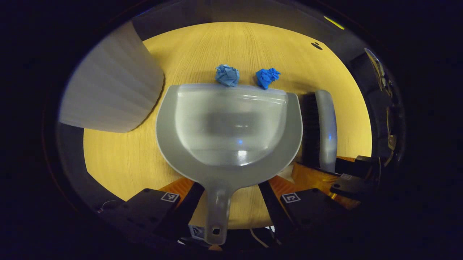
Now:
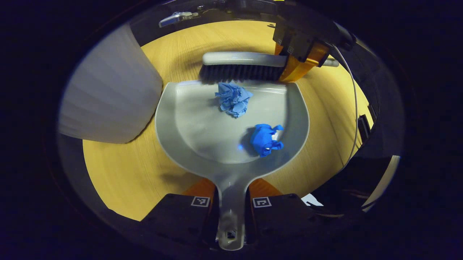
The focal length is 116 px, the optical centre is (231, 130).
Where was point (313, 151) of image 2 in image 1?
hidden
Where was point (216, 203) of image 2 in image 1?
on the gripper
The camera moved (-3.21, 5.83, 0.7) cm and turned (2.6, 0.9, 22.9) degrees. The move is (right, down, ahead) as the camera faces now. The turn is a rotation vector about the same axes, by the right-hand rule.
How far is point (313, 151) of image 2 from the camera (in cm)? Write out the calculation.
Same point in image 1: hidden, so can't triangulate
Depth ≈ 15.3 cm
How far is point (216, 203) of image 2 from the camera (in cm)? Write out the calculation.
Same point in image 1: it moves with the camera, so can't triangulate
Depth ≈ 8.0 cm
